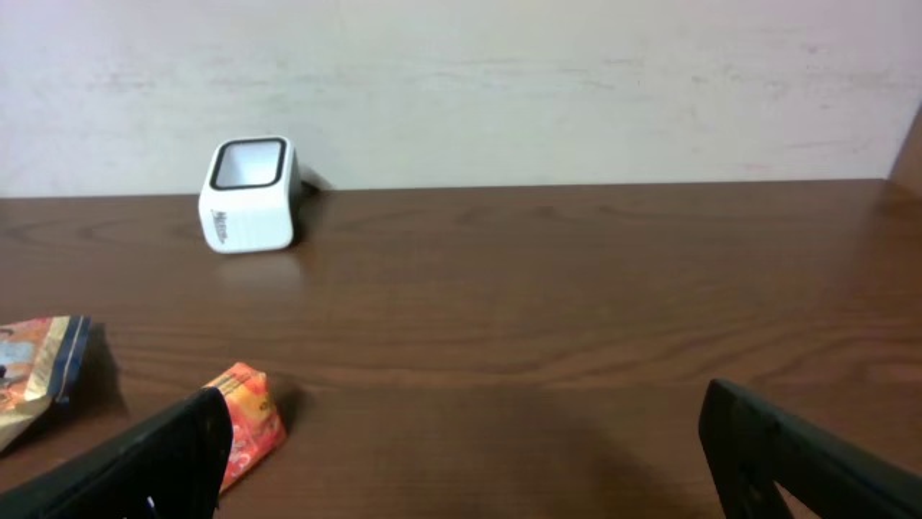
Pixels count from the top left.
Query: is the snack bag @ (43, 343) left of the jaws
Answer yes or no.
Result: yes
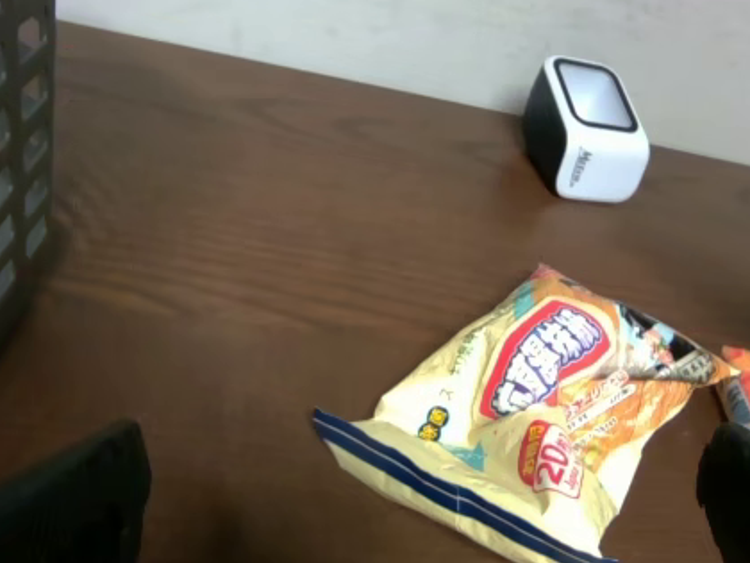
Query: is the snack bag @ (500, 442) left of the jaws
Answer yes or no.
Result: no
